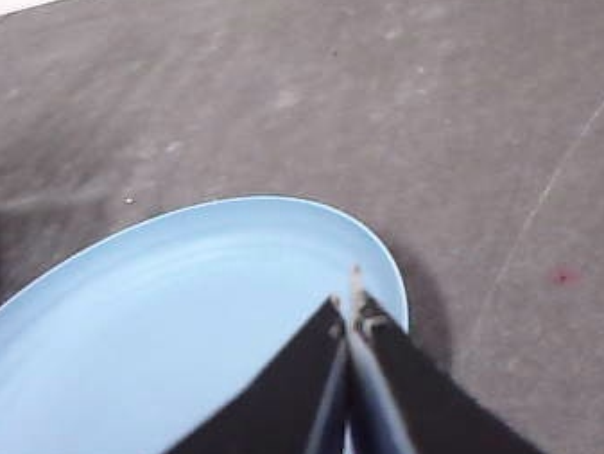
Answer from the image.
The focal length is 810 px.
In camera coordinates, the spot at pixel (x=359, y=390) has a depth of 11 cm.
The Euclidean distance from the spot at pixel (x=543, y=33) to the spot at pixel (x=92, y=99) measures 33 cm.
Seen from the camera, the spot at pixel (x=226, y=180) lies at a depth of 44 cm.
The spot at pixel (x=92, y=99) has a depth from the camera of 60 cm.
The range from the camera to the spot at pixel (x=543, y=33) is 45 cm.
